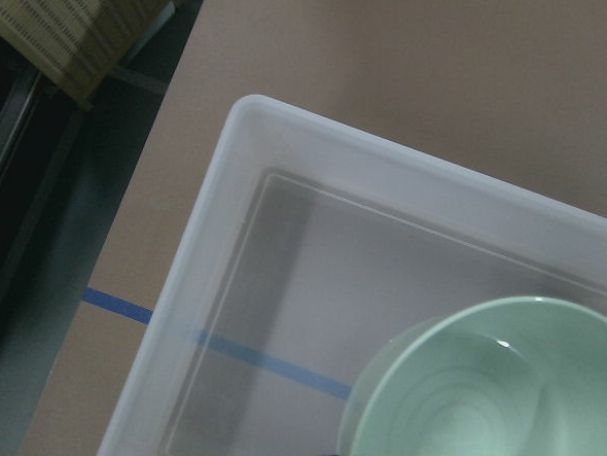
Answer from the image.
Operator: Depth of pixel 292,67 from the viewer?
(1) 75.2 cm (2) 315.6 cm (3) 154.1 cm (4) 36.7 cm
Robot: 4
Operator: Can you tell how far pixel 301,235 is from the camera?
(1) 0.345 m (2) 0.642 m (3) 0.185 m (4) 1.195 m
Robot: 1
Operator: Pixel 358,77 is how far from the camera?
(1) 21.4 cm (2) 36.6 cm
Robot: 2
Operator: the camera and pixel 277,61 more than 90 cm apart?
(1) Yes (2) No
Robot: 2
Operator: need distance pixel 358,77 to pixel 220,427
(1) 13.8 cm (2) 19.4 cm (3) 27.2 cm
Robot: 3
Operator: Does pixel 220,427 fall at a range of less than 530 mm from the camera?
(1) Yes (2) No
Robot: 1
